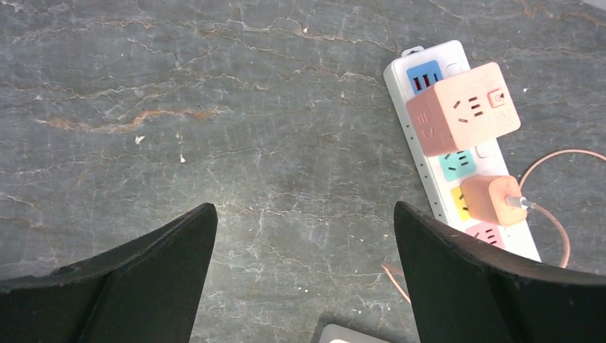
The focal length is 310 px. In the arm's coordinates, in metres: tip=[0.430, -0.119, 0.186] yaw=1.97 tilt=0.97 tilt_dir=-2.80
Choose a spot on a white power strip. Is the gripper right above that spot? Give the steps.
White power strip: at (424, 66)
Going straight down, the gripper lands at: (291, 203)
Gap right in the picture ≈ 0.128 m
Gap up in the picture ≈ 0.135 m
Picture right, in the arm's axes = (cos(yaw), sin(yaw)) = (cos(1.97), sin(1.97)) = (-0.389, 0.921)
Picture up, in the arm's axes = (-sin(yaw), cos(yaw)) = (-0.921, -0.389)
Move = gap right × picture right + gap up × picture up = 0.128 × (-0.389, 0.921) + 0.135 × (-0.921, -0.389) = (-0.174, 0.065) m
Target = tip + move = (0.430, -0.119) + (-0.174, 0.065) = (0.256, -0.054) m
Length of the move = √((-0.174)² + 0.065²) = 0.186 m
Lined up (within 0.02 m)? 0.186 ≥ 0.02, so no
